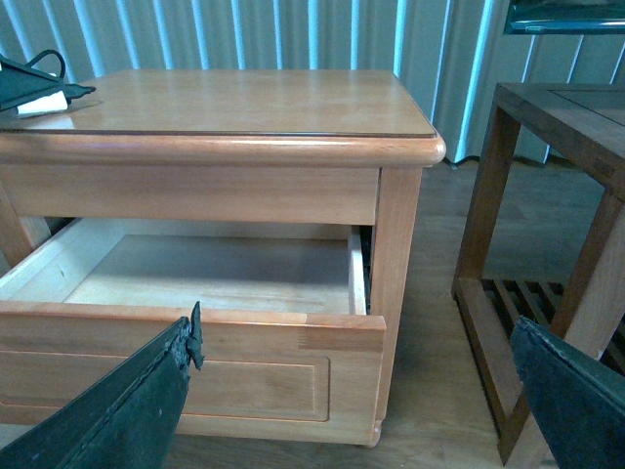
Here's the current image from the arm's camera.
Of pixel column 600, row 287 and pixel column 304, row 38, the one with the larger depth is pixel column 304, row 38.
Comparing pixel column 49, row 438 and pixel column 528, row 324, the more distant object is pixel column 528, row 324.
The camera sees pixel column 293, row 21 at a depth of 5 feet.
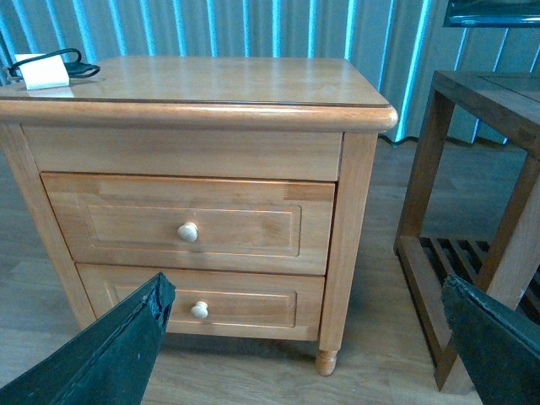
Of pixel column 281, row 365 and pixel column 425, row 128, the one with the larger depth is pixel column 425, row 128.
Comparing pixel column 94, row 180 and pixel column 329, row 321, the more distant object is pixel column 329, row 321.
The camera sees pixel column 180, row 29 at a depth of 5 feet.
